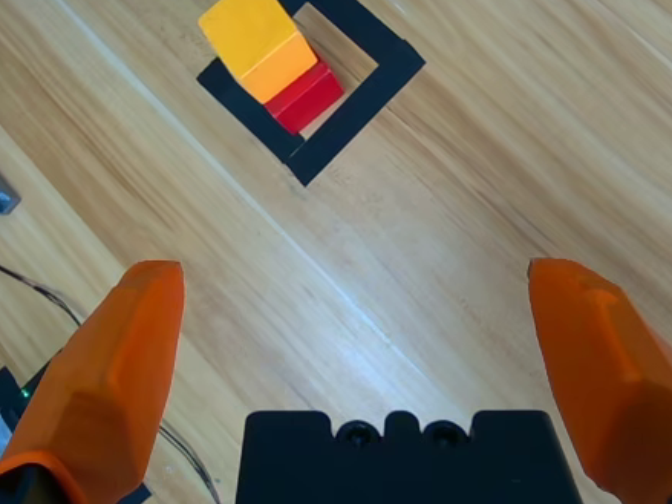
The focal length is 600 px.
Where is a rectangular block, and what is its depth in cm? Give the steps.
Position in the image: (314, 92)
Opposite edges: (279, 120), (335, 76)
Size in pixels = √((335 − 279)² + (120 − 76)²) = 71 px
True size ≈ 3.9 cm
Distance = focal length × true size / size in pixels = 600 × 3.9 / 71 = 33.0 cm
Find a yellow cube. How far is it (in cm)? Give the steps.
Position in the image: (260, 46)
Opposite edges: (225, 63), (288, 17)
Size in pixels = √((288 − 225)² + (63 − 17)²) = 78 px
True size ≈ 3.7 cm
Distance = focal length × true size / size in pixels = 600 × 3.7 / 78 = 28.5 cm
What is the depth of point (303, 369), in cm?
35.7
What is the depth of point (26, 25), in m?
0.409
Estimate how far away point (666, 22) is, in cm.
32.4
